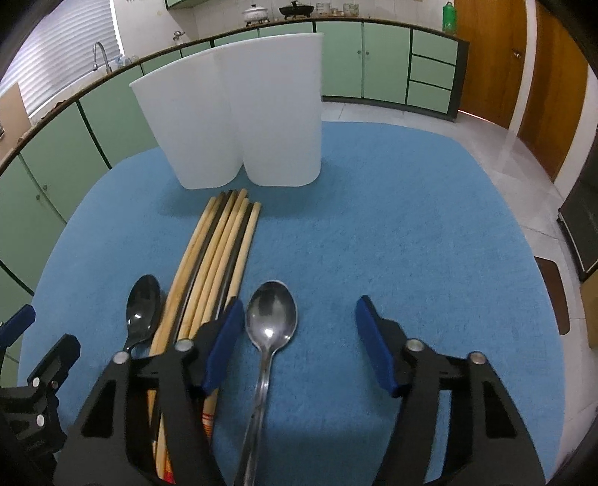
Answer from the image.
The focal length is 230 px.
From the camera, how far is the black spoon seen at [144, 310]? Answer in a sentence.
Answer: It's roughly 114 mm from the lens.
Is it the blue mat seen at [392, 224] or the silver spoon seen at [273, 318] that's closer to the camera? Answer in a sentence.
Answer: Pretty sure it's the silver spoon.
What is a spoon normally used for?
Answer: It is used for eating, stirring or scooping food.
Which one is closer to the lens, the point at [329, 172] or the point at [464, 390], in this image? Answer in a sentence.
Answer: Pretty sure it's the point at [464, 390].
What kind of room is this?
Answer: A kitchen
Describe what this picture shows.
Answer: A robot gripper is over a blue surface holding two spoons, a bundle of light and dark sticks, and two white containers, with green cabinets behind.
